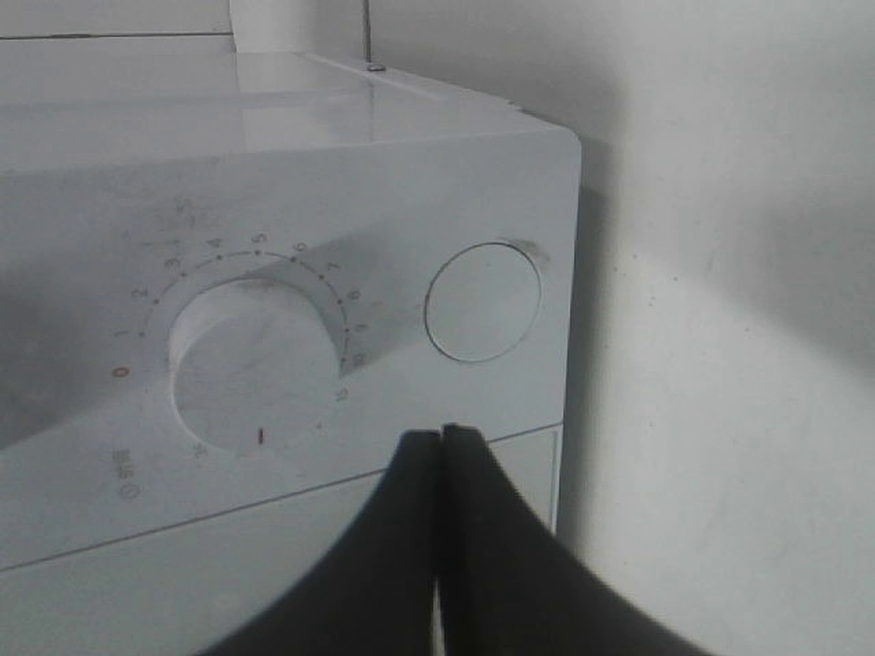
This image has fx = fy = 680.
Q: What gripper opening do I need for the round button at (x=481, y=302) (millimetres)?
A: 34
Q: closer one? the round button at (x=481, y=302) / the dial at (x=256, y=361)
A: dial
